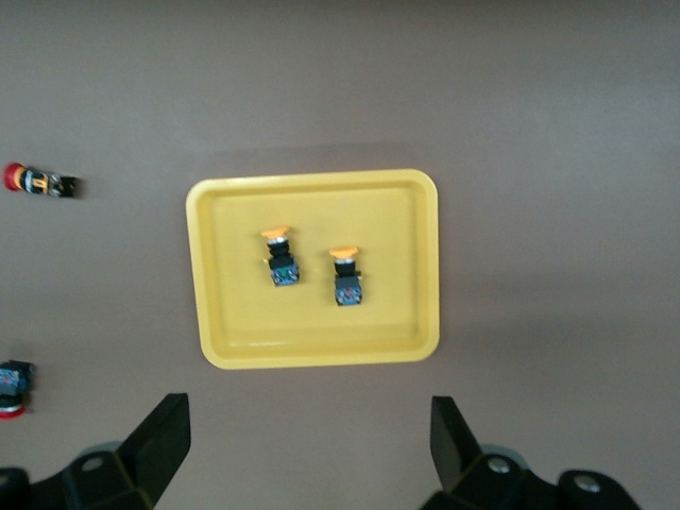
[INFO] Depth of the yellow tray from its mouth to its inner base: 24 mm
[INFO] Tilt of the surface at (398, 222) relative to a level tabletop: 1 degree
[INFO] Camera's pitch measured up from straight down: 9 degrees
